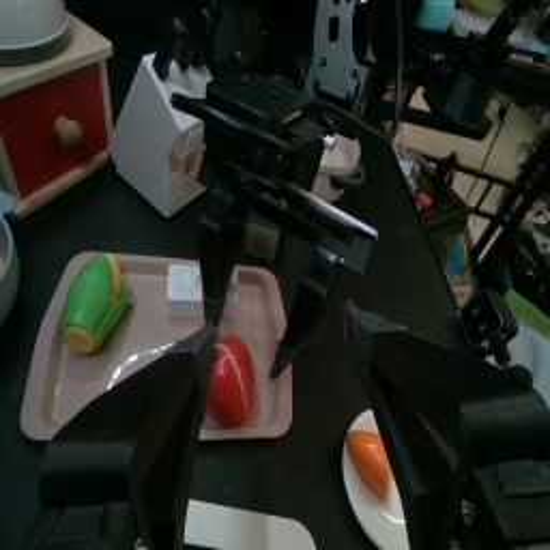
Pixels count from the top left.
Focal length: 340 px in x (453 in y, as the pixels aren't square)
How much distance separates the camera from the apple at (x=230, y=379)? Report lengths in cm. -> about 27.6 cm
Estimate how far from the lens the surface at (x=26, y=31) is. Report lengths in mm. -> about 309 mm
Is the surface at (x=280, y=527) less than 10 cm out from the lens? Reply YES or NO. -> NO
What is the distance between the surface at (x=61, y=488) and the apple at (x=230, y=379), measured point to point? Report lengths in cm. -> about 21.0 cm
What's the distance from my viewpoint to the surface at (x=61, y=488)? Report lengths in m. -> about 0.068 m
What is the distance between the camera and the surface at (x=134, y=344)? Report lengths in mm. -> about 319 mm
